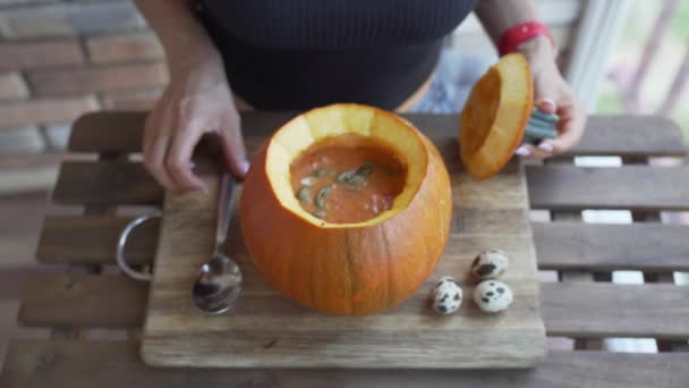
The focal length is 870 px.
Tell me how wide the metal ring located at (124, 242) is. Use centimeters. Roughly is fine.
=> 6 cm
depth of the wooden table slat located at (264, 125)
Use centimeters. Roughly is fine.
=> 101 cm
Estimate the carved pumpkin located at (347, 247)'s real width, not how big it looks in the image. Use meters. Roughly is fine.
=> 0.19 m
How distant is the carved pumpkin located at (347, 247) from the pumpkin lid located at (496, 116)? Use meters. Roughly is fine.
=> 0.21 m
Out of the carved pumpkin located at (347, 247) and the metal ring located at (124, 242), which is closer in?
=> the carved pumpkin
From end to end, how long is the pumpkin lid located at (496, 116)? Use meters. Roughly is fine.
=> 0.13 m
